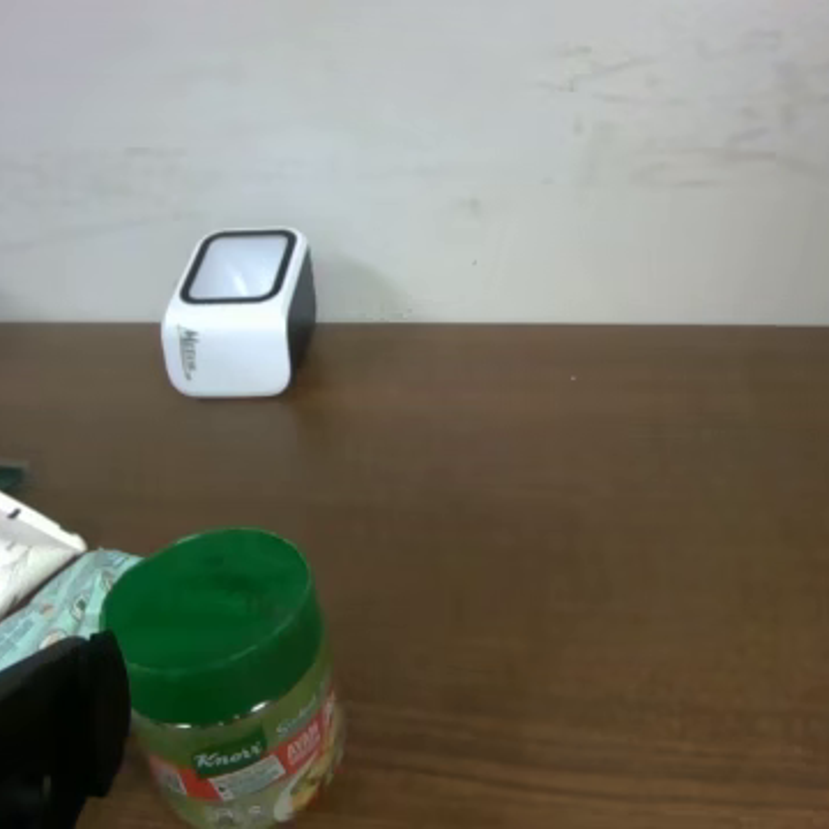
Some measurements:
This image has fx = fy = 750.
The forward offset of the green jar from the gripper's fingertips along the tool axis is 109 mm.
To be in line with the green jar, the fingertips should slide 81 mm left.
